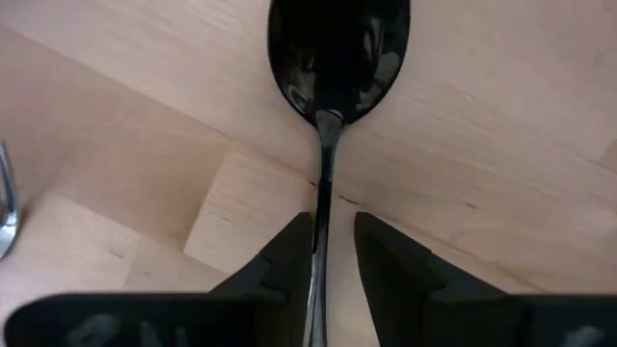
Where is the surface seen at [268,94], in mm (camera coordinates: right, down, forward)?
(-13, -25, 100)

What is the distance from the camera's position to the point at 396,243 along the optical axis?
7.9 cm

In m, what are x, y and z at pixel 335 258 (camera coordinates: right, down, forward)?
(0.010, 0.030, 0.112)

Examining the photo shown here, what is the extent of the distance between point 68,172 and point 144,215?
3.0 centimetres

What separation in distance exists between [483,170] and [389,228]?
4.1cm

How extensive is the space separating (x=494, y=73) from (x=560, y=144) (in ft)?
0.107

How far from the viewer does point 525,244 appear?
0.355 ft

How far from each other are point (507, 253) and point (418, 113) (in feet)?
0.196

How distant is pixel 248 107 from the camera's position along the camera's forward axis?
101mm

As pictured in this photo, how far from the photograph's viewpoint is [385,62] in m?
0.093

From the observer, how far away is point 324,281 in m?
0.112

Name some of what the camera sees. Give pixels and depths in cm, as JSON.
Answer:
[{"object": "dark spoon", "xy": [337, 58], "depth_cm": 9.3}]

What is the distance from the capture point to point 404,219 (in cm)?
10.8

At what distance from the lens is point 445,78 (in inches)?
3.80

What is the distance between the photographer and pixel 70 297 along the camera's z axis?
3.3 cm
